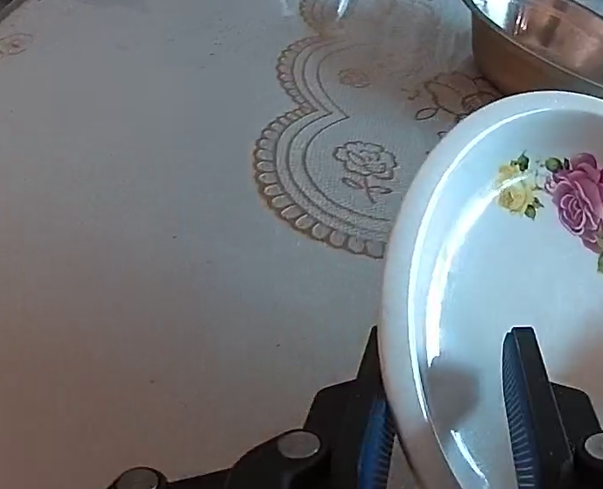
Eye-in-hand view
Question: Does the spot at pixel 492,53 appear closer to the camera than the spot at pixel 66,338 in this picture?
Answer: Nope.

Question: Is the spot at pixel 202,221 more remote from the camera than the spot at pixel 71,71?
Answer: Nope.

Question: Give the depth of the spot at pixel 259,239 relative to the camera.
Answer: 22.1 centimeters.

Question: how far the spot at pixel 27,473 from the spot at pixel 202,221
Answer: 12.3 centimeters.

